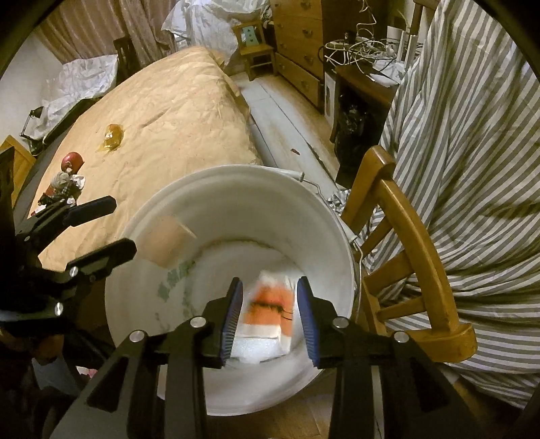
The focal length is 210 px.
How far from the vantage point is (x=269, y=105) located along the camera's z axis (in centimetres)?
129.2

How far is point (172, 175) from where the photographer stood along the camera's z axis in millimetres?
286

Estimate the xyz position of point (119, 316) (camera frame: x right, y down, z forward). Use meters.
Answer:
(-0.177, 0.104, 0.183)

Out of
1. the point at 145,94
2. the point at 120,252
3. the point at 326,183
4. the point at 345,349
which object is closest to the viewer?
the point at 345,349

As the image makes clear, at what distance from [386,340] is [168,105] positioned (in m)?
0.580

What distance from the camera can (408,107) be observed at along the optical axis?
395 millimetres

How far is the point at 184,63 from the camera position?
2.104 feet

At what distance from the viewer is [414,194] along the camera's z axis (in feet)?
1.458

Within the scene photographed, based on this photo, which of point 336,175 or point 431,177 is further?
point 336,175

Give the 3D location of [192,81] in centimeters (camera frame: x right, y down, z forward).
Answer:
(-22.4, -43.5, 46.9)

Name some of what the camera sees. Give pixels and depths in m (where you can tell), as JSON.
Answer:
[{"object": "white bucket", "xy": [236, 182], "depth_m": 0.220}, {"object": "wooden chair", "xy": [415, 236]}]

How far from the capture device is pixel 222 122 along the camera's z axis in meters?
0.339

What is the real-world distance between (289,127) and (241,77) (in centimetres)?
101.7

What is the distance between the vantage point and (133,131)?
40.1 cm

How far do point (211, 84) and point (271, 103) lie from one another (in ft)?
3.367

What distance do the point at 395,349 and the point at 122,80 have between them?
8.548 ft

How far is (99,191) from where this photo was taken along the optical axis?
1.062 ft

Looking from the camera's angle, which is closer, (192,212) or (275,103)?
(192,212)
